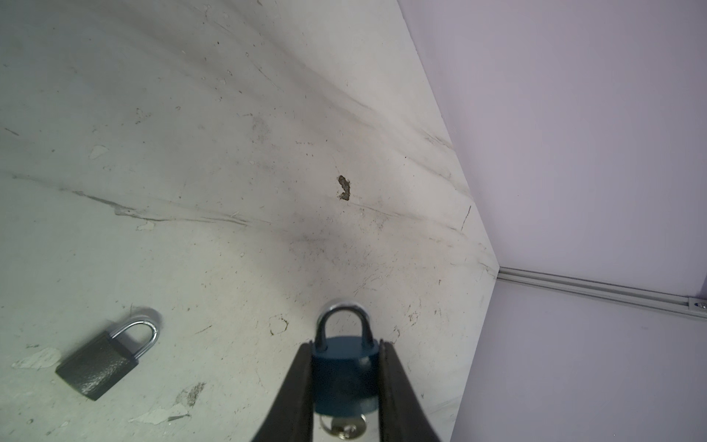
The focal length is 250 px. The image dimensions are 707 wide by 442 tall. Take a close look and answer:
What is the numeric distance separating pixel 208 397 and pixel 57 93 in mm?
243

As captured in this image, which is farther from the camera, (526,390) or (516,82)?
(526,390)

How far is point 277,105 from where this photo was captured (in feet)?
0.85

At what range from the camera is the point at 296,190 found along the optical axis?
277 millimetres

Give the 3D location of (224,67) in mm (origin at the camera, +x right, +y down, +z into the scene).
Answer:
(-111, -127, 225)

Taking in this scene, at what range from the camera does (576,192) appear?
480mm

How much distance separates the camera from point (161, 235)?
197 mm

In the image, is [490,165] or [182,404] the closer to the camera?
[182,404]

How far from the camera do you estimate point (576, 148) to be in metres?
0.42

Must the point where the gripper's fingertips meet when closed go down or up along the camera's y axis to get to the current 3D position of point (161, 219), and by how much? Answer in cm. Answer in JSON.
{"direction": "up", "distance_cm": 5.0}

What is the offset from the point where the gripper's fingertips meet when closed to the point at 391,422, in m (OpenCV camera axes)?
(0.011, -0.004, -0.034)

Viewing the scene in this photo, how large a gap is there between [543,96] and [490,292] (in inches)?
19.24

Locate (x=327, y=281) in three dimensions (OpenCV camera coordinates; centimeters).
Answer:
(-2.5, 7.4, 30.9)

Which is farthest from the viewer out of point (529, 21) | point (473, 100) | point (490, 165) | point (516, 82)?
point (490, 165)

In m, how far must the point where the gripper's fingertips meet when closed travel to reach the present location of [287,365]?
0.22

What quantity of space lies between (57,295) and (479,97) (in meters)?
0.57

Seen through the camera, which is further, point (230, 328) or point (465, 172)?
point (465, 172)

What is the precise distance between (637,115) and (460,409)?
2.175 feet

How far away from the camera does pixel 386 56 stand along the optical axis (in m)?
0.37

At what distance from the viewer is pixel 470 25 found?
1.236ft

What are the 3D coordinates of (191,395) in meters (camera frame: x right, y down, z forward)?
(-0.134, 0.143, 0.214)

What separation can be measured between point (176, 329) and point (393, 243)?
0.29m

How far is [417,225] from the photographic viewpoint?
0.44 meters

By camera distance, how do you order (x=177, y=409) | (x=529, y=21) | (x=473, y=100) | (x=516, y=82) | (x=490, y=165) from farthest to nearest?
(x=490, y=165) > (x=473, y=100) > (x=516, y=82) > (x=529, y=21) > (x=177, y=409)

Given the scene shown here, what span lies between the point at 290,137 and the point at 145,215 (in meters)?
0.15

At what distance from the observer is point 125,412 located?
0.19 m

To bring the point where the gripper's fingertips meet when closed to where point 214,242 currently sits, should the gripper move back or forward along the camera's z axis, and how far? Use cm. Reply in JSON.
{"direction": "forward", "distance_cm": 12.9}
